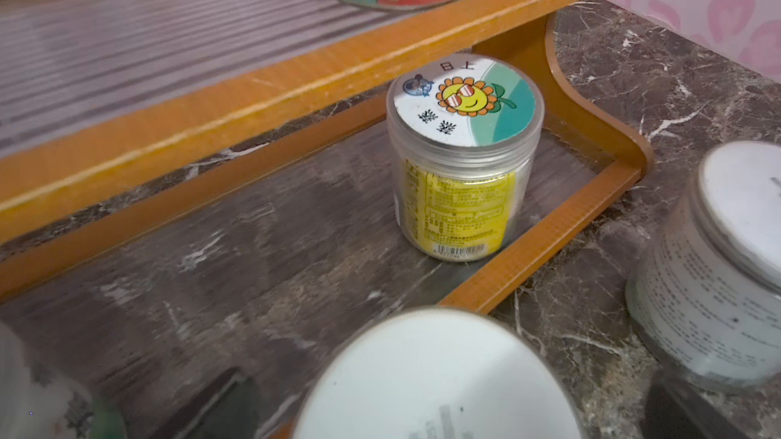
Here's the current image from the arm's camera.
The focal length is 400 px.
(1) Aligning with the sunflower jar at (466, 109). Lateral correction? Vertical correction?
Solution: right by 1.0 cm, up by 1.8 cm
(2) Is the closest approach of the TCP's axis to the plain white lid at (434, 358) within 1 cm?
Solution: no
(3) How much more must the gripper move forward for its fingers to be level with the sunflower jar at (466, 109)?
Solution: approx. 13.1 cm
(4) How far away along the pointing direction is the plain white lid at (434, 358) from the gripper fingertips?
Solution: approx. 2.4 cm
